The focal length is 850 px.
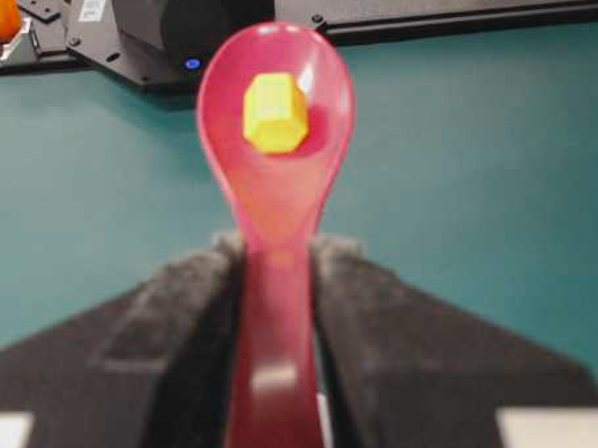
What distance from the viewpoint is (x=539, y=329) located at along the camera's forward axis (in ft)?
1.54

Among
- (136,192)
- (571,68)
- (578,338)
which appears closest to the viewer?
(578,338)

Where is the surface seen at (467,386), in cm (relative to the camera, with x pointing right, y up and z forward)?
(1.6, -1.6, 8.2)

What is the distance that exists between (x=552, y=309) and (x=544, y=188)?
0.09 meters

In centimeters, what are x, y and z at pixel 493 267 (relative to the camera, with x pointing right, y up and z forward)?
(11.3, -2.5, 49.9)

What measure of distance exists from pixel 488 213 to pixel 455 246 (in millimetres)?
34

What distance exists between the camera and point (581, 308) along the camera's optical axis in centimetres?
47.7

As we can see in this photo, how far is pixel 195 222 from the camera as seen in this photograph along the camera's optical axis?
0.52 meters

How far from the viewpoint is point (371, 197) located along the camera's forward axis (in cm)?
53.8

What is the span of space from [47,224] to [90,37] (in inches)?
6.50

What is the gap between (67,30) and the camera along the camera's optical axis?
632 millimetres

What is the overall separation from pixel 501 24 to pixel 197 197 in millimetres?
279

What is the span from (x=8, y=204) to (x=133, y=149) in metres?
0.09

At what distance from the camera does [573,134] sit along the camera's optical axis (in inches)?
22.49

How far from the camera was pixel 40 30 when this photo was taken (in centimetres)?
65.6

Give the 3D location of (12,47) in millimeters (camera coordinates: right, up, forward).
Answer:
(-208, 128, 619)

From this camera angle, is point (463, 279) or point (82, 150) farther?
point (82, 150)

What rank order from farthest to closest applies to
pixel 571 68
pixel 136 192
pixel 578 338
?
pixel 571 68, pixel 136 192, pixel 578 338

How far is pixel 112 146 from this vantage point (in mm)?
572

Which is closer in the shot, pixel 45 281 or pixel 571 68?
pixel 45 281

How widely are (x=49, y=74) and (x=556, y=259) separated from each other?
0.38 metres

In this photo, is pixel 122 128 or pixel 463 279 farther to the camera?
pixel 122 128

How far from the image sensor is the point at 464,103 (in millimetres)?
596
